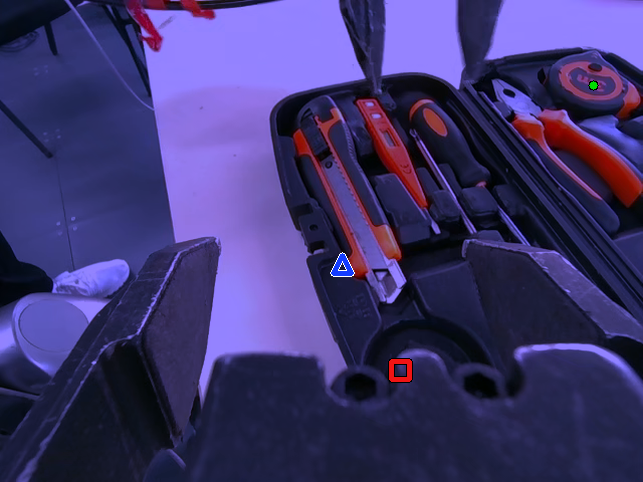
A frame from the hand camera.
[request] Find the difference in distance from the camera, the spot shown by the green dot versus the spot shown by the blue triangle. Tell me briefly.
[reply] by 73 millimeters
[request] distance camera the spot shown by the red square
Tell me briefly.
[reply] Somewhere near 51 millimeters.
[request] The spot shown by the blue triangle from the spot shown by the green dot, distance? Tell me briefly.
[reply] About 232 millimeters, straight-line.
